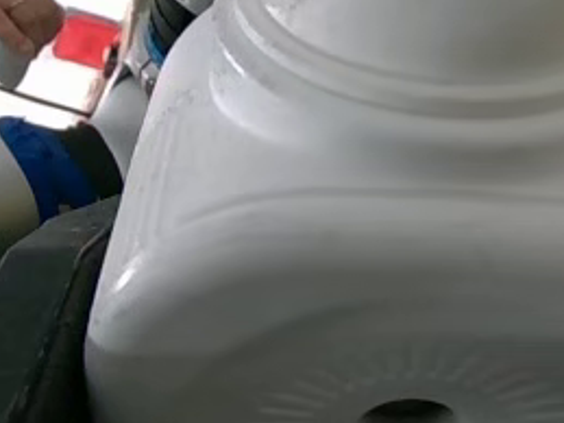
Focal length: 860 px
- How far away from the viewer does the point at column 201, row 216 sit?
- Measured from the camera, the point at column 201, row 216 is 64 mm away.
- Using depth, how far is the point at column 469, row 391 from the point at column 469, row 341?
- The direct distance between the point at column 469, row 391 and the point at column 469, row 341 works out to 7 mm.
- Estimate the real-world distance between the point at column 319, row 402 and the point at column 201, row 216.
- The distance of the point at column 319, row 402 from the point at column 201, row 216 is about 20 mm.
- Say the depth of the point at column 319, row 402.
- From where the picture was taken, the point at column 319, row 402 is about 72 mm away.
- Quick one: depth of the point at column 469, row 391?
- The estimated depth of the point at column 469, row 391 from the camera is 72 mm.
